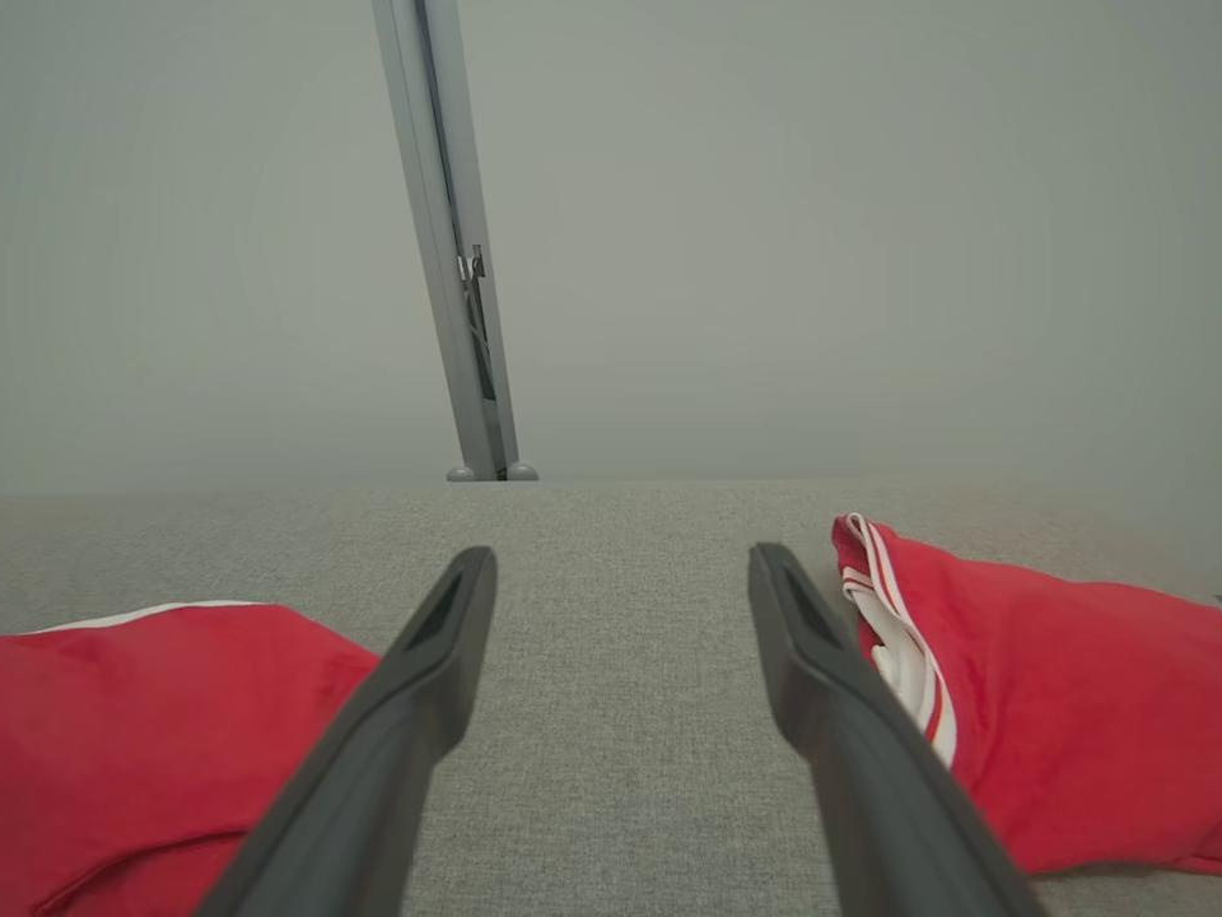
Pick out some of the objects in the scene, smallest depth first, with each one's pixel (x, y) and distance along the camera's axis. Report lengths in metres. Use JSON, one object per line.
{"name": "grey metal post", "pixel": [401, 45], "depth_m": 0.579}
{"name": "grey metal post", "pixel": [455, 108], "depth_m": 0.607}

